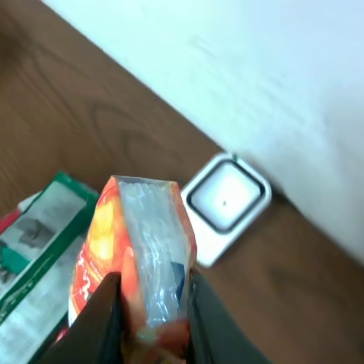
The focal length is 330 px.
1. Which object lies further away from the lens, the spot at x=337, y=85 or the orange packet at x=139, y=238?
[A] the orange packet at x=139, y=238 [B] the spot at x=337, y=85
[B]
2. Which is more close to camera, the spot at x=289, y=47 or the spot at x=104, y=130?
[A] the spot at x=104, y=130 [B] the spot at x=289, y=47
[B]
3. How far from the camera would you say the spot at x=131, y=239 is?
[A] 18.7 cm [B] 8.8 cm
[B]
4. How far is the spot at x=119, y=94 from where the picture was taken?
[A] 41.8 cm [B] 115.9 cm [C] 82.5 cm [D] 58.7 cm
[D]
